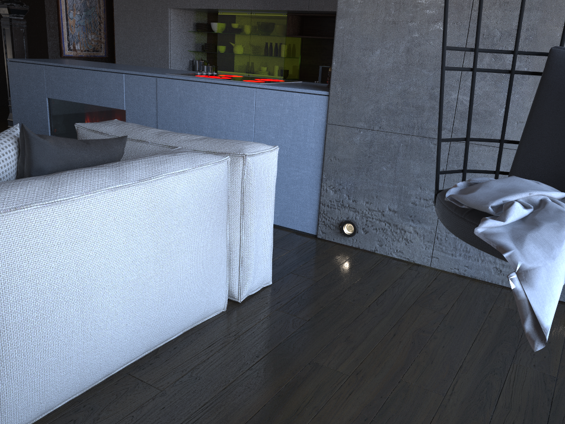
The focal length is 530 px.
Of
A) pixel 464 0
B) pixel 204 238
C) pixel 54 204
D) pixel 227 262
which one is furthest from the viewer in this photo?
pixel 464 0

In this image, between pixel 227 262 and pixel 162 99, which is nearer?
pixel 227 262

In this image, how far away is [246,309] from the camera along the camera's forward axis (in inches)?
86.9

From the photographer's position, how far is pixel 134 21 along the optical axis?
256 inches

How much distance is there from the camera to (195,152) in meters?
2.00

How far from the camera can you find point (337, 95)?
9.27ft

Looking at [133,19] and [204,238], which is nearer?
[204,238]

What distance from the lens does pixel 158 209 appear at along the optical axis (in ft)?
5.57

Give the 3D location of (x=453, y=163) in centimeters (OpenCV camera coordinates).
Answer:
(83, -23, 259)

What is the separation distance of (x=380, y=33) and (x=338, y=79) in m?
0.31

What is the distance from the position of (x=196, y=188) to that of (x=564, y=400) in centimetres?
143

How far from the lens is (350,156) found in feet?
9.40

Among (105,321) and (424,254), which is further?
(424,254)

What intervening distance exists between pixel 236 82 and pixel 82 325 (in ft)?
6.64

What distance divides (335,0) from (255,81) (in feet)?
7.58

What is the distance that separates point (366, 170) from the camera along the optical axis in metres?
2.83

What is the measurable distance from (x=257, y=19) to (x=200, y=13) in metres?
1.06

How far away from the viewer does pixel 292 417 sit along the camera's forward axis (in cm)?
158

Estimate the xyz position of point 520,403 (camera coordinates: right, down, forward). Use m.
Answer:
(0.77, 0.62, 1.72)

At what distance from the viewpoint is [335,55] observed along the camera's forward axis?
9.11 feet

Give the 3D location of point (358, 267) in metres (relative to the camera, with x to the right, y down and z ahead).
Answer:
(0.39, 0.29, 2.71)

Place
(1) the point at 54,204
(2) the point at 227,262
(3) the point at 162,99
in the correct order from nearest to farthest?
(1) the point at 54,204, (2) the point at 227,262, (3) the point at 162,99

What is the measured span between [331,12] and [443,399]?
452 centimetres
